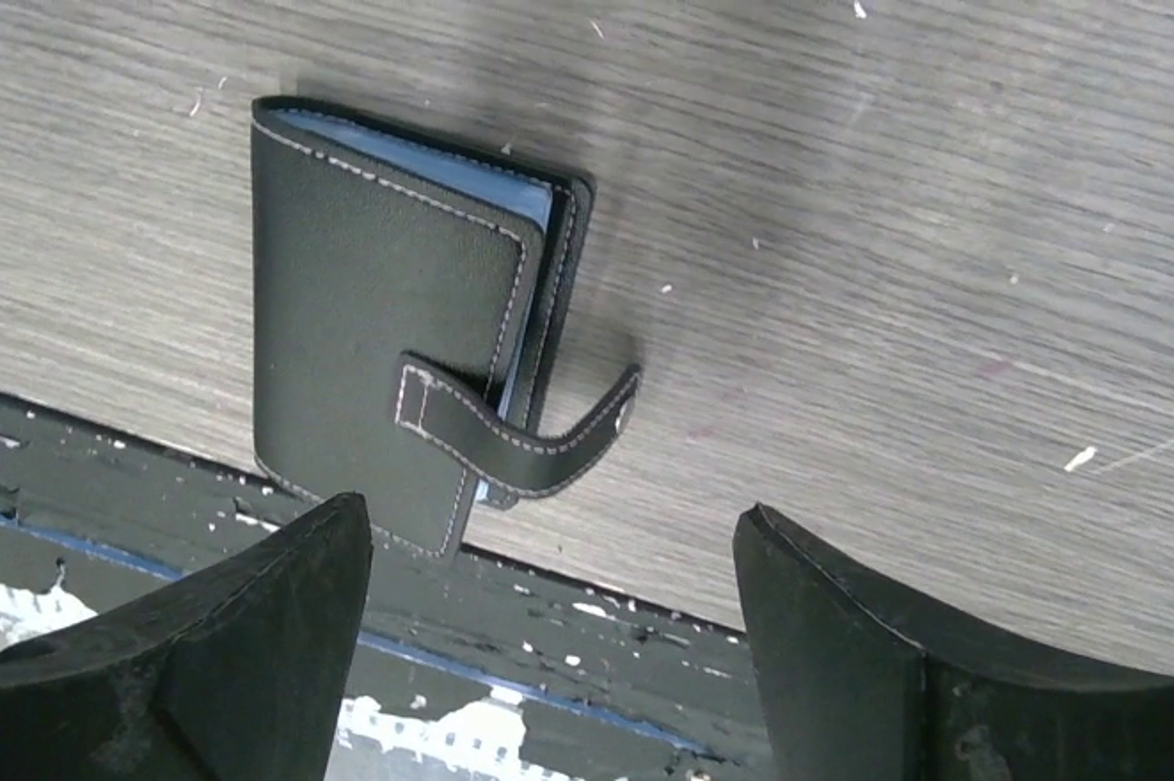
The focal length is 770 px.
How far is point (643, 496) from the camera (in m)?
0.225
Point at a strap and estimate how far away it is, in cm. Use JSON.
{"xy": [523, 462], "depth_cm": 17.5}
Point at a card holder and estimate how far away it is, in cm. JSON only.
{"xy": [420, 231], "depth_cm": 16.3}
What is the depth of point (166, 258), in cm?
21.2
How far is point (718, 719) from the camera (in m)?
0.275
